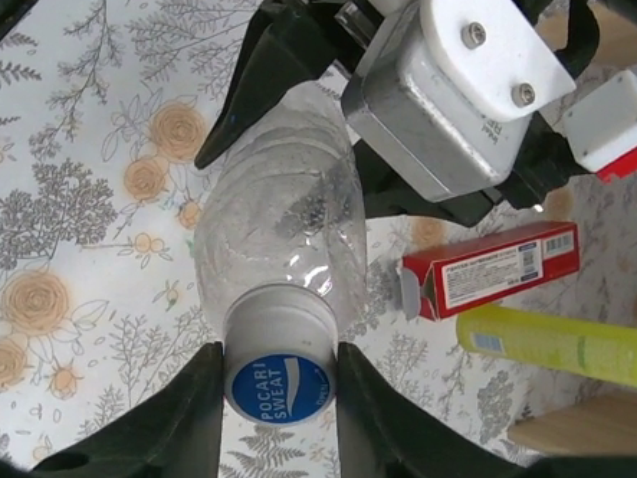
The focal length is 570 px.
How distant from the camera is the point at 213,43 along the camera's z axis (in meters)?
0.40

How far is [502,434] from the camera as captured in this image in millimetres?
570

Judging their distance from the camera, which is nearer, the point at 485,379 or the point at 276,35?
the point at 276,35

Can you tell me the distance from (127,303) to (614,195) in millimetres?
550

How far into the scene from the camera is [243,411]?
142 mm

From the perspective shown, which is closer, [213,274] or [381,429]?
[381,429]

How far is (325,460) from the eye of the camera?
457 mm

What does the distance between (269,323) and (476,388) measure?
45.7 centimetres

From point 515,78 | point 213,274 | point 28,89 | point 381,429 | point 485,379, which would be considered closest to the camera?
point 381,429

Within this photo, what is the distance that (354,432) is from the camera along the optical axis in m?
0.09

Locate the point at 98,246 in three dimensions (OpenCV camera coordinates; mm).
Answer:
(-144, 5, 362)

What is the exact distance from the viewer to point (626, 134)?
0.13 meters

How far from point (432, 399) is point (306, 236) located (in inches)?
15.52

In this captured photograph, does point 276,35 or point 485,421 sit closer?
point 276,35

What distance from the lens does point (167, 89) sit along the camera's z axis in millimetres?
386

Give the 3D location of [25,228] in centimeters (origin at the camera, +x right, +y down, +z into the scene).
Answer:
(-18.1, -0.7, 33.9)

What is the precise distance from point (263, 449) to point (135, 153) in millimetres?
240

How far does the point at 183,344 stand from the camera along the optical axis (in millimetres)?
392

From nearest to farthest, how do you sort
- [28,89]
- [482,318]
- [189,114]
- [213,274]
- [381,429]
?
[381,429] → [213,274] → [28,89] → [189,114] → [482,318]

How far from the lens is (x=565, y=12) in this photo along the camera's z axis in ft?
1.92

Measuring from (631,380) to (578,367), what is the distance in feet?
0.13

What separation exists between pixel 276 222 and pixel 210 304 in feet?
0.10

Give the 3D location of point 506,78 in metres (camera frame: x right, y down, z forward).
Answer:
(0.045, -0.038, 0.141)
